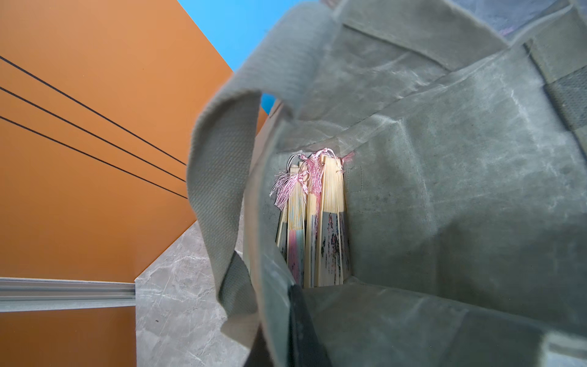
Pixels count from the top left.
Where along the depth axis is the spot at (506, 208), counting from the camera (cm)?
19.2 cm
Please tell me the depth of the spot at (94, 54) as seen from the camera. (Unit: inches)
11.1 in
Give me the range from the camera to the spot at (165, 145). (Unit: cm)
40.3 cm
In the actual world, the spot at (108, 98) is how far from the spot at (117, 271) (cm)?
44.6 cm
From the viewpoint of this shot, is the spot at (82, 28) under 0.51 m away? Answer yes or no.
Yes
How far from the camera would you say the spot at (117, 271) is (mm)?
543 mm
